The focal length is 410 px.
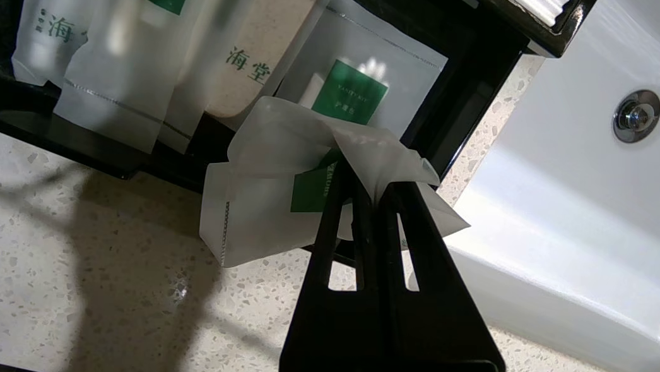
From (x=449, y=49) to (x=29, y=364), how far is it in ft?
0.965

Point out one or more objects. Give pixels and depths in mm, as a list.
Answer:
- flat squarish packet [272,194]: 135 mm
- drawer [468,87]: 200 mm

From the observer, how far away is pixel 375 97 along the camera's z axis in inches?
7.95

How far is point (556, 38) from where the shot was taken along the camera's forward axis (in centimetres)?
16.1

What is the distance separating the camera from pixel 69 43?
164 mm

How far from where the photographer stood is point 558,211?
45.4 cm

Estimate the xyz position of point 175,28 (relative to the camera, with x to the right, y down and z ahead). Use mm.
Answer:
(-63, -64, 166)

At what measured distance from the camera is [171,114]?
187 millimetres

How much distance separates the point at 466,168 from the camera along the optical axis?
0.830ft

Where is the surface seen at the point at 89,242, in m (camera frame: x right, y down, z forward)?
(-0.130, 0.031, 0.222)

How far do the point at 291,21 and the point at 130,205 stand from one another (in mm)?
128

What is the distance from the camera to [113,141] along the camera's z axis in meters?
0.176

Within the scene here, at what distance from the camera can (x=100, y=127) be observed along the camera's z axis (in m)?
0.176

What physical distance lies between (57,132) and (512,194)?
16.15 inches

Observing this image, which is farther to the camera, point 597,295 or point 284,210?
point 597,295

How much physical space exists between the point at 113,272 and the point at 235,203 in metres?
0.140

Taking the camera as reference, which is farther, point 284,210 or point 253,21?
point 253,21

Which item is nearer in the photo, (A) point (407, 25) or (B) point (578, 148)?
(A) point (407, 25)
